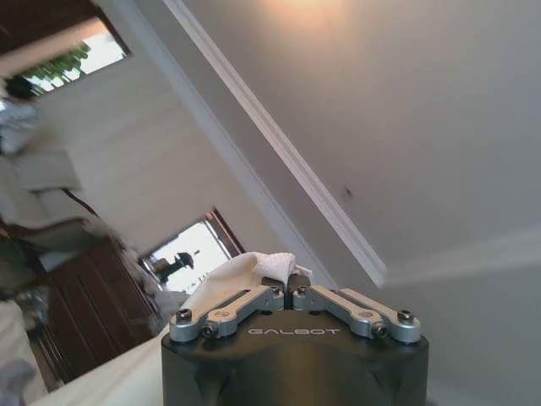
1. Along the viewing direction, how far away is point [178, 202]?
Around 3.68 m.
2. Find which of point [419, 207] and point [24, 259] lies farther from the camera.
Point [24, 259].
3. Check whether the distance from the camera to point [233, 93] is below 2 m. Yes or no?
No.
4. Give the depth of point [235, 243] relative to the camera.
Around 3.51 m.
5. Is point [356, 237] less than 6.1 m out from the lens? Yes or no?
Yes.
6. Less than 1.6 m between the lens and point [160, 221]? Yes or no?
No.
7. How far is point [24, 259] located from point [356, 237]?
Around 3.19 m.
